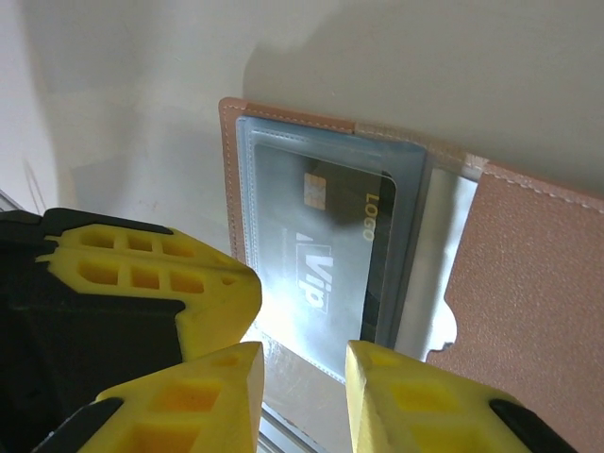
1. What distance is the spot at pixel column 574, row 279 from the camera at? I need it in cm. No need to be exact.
9cm
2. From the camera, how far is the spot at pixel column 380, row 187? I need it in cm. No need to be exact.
11cm
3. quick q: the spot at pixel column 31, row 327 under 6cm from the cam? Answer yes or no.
no
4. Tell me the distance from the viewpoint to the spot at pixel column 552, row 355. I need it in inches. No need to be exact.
4in
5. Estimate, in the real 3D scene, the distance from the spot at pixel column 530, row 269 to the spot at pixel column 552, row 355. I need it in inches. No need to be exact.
1in
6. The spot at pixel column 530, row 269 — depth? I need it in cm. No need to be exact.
10cm
